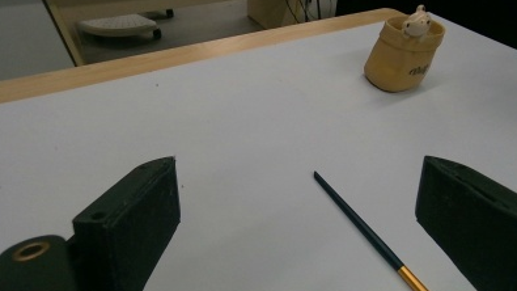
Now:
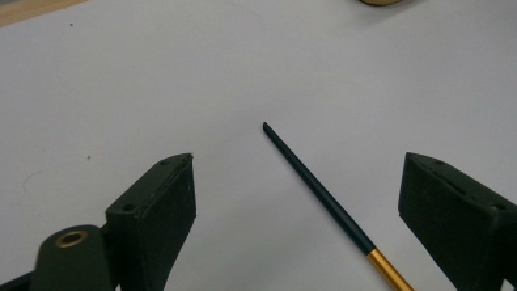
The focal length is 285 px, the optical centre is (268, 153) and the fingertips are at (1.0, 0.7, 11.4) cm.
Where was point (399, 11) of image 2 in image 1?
[406, 97]
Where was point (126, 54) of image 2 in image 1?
[201, 110]
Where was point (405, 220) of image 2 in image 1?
[423, 226]
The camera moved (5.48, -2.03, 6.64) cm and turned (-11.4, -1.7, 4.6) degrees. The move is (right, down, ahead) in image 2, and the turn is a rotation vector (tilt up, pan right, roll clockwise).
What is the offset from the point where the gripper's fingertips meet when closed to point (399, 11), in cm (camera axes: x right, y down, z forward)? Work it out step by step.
Match in image 1: (406, 97)
Lens distortion: small
With the camera's turn undone = (406, 97) rotated by (11.4, 1.7, -4.6) degrees = (419, 21)
Parallax in x = 419 − 399 = 20 px
Pixels from centre = 419 − 268 = 151 px
Depth = (focal length × move right − pixels from centre × move ahead) / parallax = (285 × 5.48 − 151 × 6.64) / 20 = (1561.8 − 1002.64) / 20 = 559.16 / 20 = 28.0 cm
Right of the camera ≈ 13.0 cm
Down from the camera ≈ -14.1 cm
From the fingertips = (right, down, depth) − fingertips = (13.0, -14.1, 28.0) − (1.0, 0.7, 11.4) = (12.0, -14.8, 16.6) cm
If I closed now, would that point be between the fingertips? no
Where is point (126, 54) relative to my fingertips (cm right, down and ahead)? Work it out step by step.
Match in image 1: (201, 110)
Lens distortion: small
With the camera's turn undone = (201, 110) rotated by (11.4, 1.7, -4.6) degrees = (201, 56)
Parallax in x = 201 − 126 = 75 px
Pixels from centre = 201 − 268 = -67 px
Depth = (focal length × move right − pixels from centre × move ahead) / parallax = (285 × 5.48 − (-67) × 6.64) / 75 = (1561.8 − (-444.88)) / 75 = 2006.68 / 75 = 26.8 cm
Right of the camera ≈ -13.6 cm
Down from the camera ≈ -9.4 cm
From the fingertips = (right, down, depth) − fingertips = (-13.6, -9.4, 26.8) − (1.0, 0.7, 11.4) = (-14.6, -10.1, 15.4) cm
If I closed now, would that point be between the fingertips? no
